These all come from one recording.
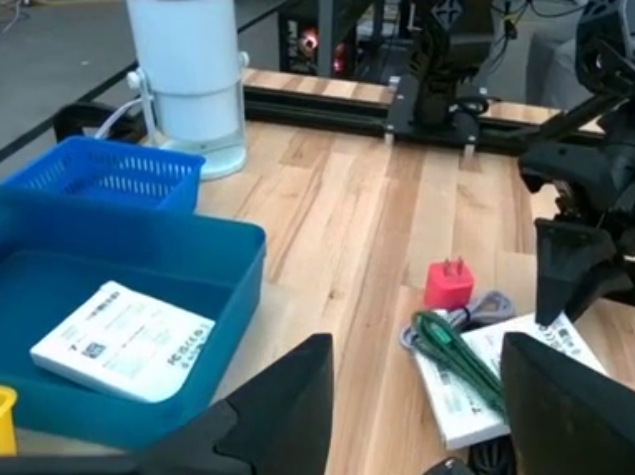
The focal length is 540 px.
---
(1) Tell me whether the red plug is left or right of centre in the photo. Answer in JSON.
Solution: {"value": "right"}
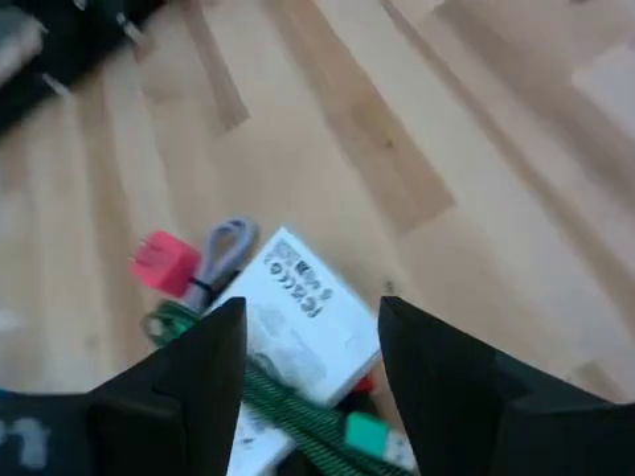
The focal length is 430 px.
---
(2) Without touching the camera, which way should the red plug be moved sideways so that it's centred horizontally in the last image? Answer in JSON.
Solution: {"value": "right"}
